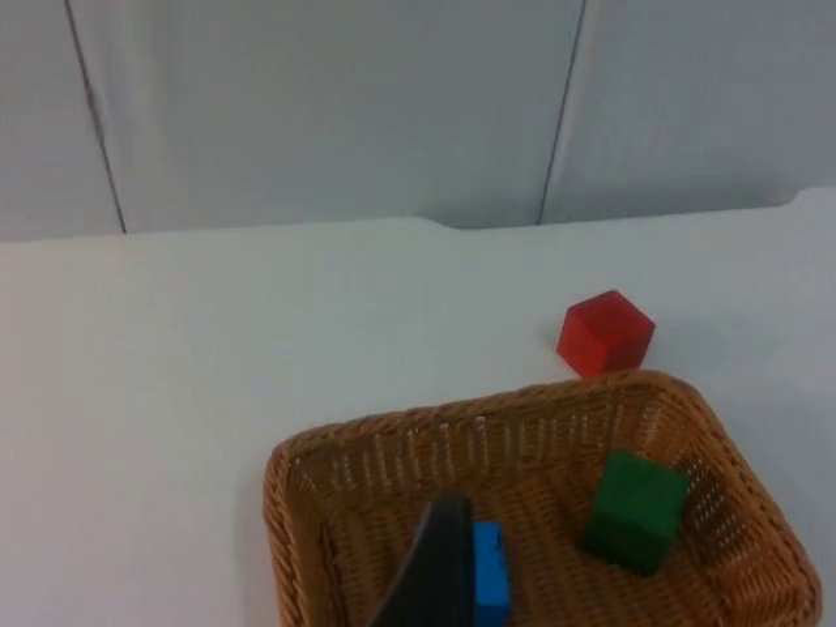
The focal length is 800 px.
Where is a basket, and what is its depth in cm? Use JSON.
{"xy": [349, 486], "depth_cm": 52.0}
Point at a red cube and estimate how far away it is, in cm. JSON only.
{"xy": [605, 336], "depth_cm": 60.0}
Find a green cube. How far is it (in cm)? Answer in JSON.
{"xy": [640, 497], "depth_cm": 48.2}
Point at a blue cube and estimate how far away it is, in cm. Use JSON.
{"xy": [491, 593], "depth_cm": 43.5}
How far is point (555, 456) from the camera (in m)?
0.555
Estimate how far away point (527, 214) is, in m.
0.805
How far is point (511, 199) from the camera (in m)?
0.787
